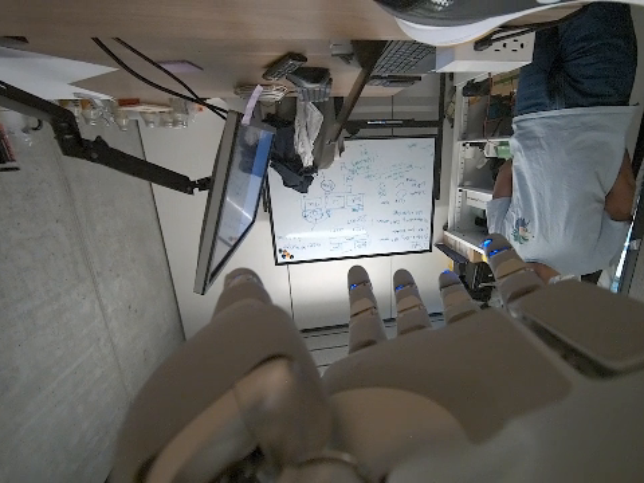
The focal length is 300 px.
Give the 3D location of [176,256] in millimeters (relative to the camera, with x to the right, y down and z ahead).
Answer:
(-1082, 113, 2379)

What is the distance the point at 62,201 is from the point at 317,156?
3.795 feet

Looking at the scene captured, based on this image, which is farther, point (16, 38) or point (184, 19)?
point (16, 38)

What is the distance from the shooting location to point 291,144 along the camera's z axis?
1.520 meters

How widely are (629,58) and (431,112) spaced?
1.243 meters

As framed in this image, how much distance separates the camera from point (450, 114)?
6.728 ft

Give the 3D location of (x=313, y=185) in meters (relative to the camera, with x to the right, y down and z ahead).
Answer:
(-0.049, -0.343, 2.047)

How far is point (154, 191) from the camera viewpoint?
88.46 inches

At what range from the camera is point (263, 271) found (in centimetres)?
244.5

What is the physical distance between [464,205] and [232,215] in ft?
6.308

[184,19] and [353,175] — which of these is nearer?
[184,19]

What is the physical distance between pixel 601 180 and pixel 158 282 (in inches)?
101.12

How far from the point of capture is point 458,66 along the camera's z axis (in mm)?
496

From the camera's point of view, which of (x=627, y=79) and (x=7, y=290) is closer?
(x=627, y=79)

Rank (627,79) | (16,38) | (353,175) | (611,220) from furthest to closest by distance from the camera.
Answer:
(353,175) → (611,220) → (627,79) → (16,38)

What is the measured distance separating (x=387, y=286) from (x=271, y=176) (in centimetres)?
128.4

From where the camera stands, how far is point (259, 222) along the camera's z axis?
234.5cm

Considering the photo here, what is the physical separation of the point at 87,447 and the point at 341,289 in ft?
5.576

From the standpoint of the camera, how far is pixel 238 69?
81.1cm

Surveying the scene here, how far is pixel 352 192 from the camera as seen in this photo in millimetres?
2073

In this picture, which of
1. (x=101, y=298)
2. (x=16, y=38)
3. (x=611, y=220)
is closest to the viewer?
(x=16, y=38)

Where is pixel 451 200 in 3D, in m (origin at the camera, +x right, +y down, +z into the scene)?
(0.983, -0.283, 2.167)

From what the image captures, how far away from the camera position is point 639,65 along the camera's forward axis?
3.792 feet
